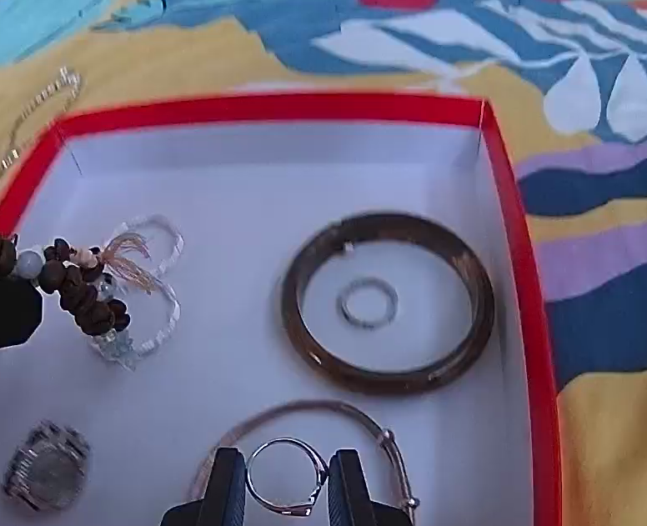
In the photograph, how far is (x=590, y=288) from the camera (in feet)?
0.589

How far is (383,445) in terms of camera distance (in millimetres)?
150

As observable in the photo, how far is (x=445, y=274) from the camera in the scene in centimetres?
19.1

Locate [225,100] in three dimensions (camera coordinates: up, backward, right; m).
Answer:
(0.072, -0.216, -0.042)

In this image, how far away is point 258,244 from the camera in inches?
8.18

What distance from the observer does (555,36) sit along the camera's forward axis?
0.309 meters

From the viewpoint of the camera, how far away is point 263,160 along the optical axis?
0.235m

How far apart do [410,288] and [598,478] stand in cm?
9.5

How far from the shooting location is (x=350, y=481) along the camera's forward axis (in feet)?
0.319

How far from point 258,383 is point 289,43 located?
0.753 feet

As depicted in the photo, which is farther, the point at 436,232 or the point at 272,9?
the point at 272,9

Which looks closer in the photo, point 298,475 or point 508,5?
point 298,475

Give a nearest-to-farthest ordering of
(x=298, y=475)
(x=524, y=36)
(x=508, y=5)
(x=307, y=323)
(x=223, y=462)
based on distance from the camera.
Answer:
(x=223, y=462) → (x=298, y=475) → (x=307, y=323) → (x=524, y=36) → (x=508, y=5)

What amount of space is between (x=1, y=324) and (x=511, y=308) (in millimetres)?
150

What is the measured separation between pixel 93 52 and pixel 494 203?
0.323 meters

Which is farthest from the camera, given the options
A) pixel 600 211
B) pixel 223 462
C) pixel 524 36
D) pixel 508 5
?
pixel 508 5

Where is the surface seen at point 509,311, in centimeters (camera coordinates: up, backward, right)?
(-1.5, -16.2, 6.1)

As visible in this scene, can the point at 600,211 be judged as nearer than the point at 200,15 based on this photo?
Yes

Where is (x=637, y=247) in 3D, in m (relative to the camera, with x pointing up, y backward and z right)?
(0.011, -0.188, 0.132)

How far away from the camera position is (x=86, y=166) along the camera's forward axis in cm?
24.2

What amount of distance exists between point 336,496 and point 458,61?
0.262 m

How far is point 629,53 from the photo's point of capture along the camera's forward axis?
0.297 metres

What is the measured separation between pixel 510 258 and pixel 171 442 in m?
0.129
